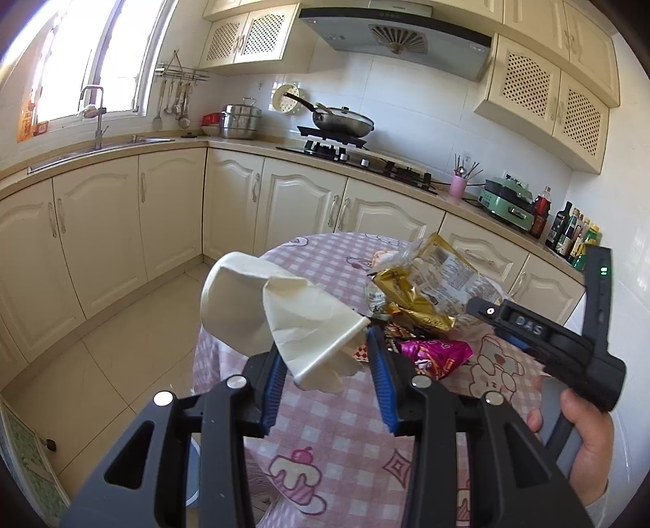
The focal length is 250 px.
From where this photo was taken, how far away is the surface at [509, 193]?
820 mm
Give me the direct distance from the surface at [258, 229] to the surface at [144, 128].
1117 mm
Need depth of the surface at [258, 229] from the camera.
1213 mm
